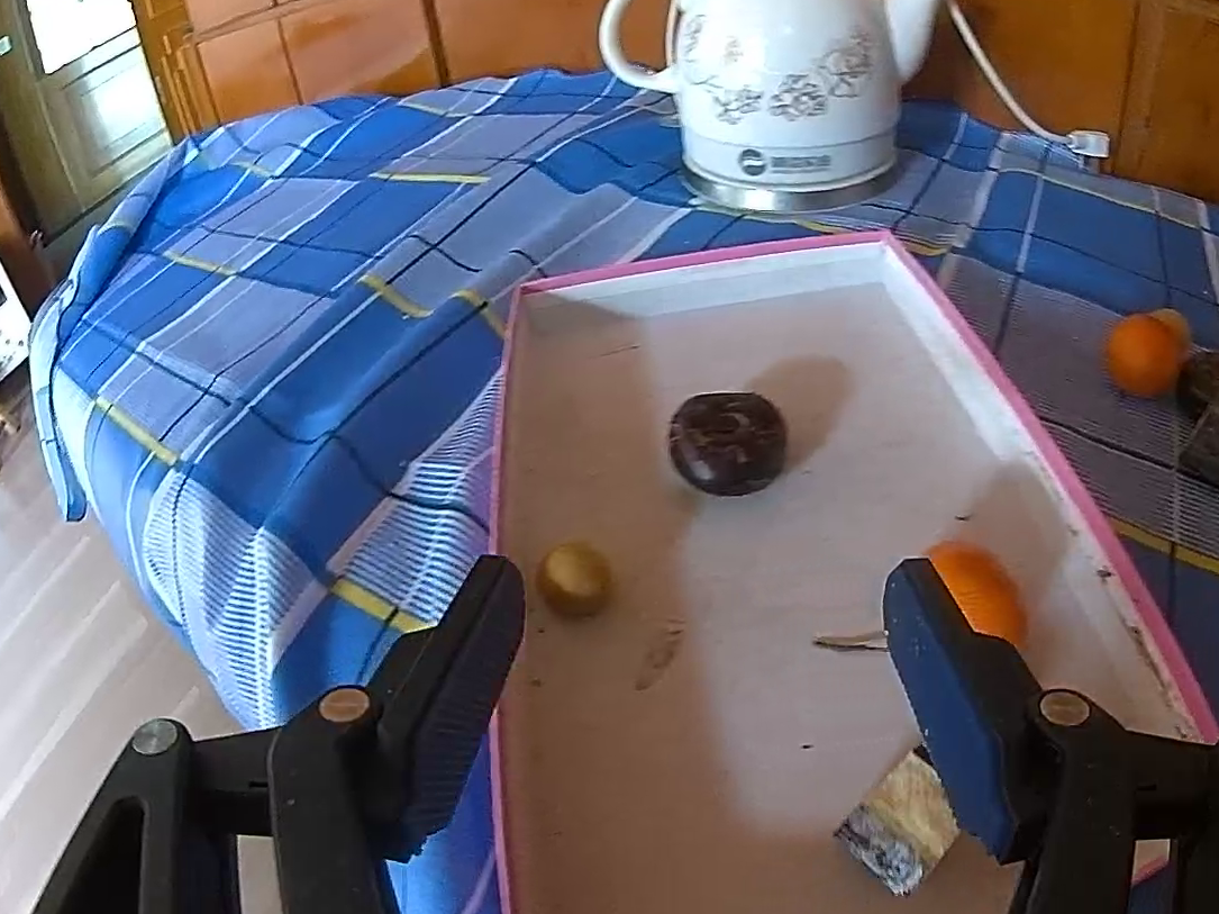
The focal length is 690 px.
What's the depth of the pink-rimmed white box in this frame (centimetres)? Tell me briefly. It's 17.6 cm away.
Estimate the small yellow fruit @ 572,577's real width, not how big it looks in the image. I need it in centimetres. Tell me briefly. I'd estimate 2.4 cm.
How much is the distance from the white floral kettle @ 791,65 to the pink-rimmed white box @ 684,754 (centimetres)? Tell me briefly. Just about 34.9 cm.
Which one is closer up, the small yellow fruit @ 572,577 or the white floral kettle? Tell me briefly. The small yellow fruit, by the look of it.
